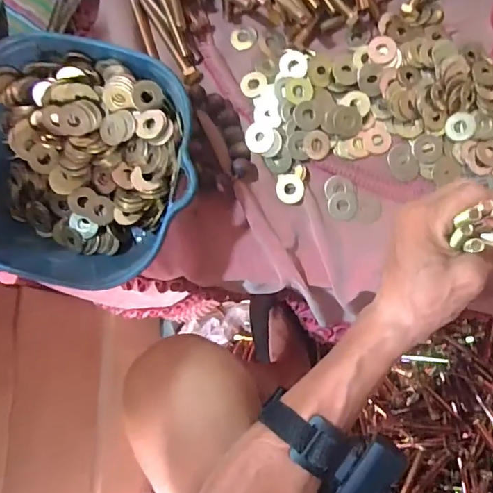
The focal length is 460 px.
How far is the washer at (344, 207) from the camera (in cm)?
40.8
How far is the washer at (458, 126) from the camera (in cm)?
40.2
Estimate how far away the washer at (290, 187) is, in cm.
40.9
